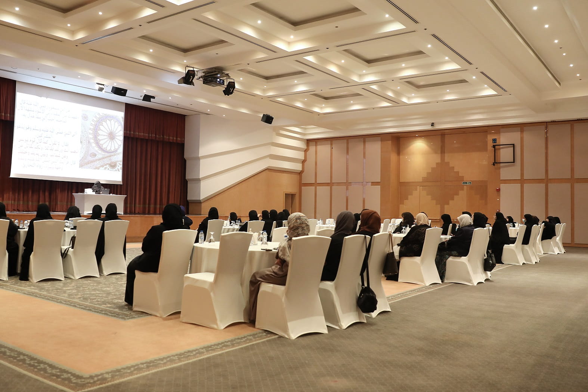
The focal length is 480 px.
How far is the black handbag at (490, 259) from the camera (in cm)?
747.3
